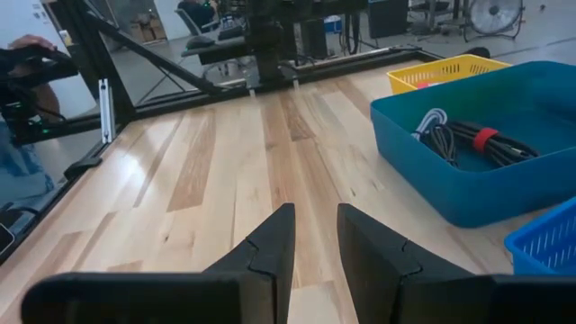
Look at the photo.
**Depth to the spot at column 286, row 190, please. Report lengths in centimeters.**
36.2 cm

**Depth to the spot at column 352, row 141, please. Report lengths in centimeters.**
43.6 cm

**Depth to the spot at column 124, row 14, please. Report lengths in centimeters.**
466.0 cm

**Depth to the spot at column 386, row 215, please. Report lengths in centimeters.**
29.6 cm

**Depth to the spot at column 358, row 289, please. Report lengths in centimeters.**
8.4 cm

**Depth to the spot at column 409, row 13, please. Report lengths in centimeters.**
456.2 cm

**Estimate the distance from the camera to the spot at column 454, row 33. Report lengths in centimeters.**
402.1 cm

